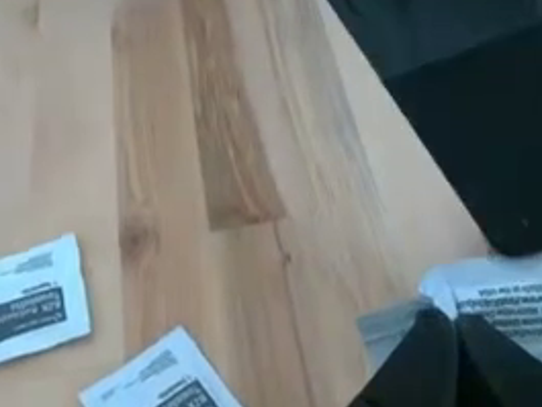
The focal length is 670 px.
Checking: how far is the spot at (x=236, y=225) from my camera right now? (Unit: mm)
341 millimetres.
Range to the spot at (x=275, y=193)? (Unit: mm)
351 millimetres.
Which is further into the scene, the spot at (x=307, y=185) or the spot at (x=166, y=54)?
The spot at (x=166, y=54).
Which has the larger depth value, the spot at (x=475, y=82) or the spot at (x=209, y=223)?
The spot at (x=209, y=223).
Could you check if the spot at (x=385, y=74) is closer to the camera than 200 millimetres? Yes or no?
Yes.
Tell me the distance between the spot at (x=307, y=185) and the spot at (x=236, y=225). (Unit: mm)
43 millimetres.
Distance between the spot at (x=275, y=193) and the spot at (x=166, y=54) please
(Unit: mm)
129 millimetres.
